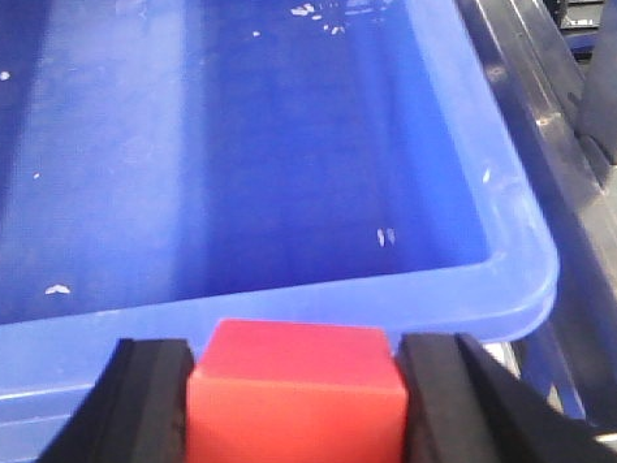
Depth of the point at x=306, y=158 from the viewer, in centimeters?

~42.5 cm

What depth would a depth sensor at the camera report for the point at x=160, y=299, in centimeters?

~37.3 cm

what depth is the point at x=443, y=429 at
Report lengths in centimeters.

~8.8 cm

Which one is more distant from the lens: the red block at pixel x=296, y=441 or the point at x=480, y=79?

The point at x=480, y=79

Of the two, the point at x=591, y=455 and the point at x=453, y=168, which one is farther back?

The point at x=453, y=168

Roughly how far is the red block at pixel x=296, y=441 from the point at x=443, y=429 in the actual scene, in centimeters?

~2.3 cm

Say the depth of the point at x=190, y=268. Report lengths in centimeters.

~38.3 cm

